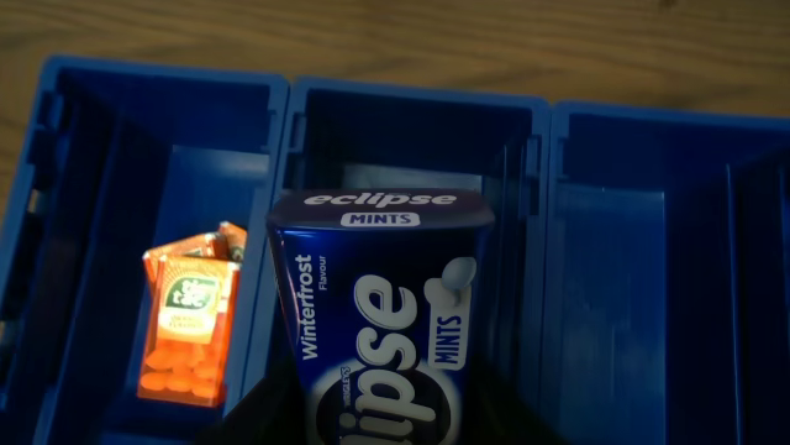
Prompt: In the picture, is moving to the blue tray @ (x=542, y=118) from the centre a move away from or towards the left edge?
Response: Away from.

Prompt: Would a gripper nudging the orange candy box @ (x=185, y=328) straight to the image's vertical midline push it right or left?
Response: Right.

Prompt: Is it false that the orange candy box @ (x=185, y=328) sits right of the photo's centre?
Response: Yes.

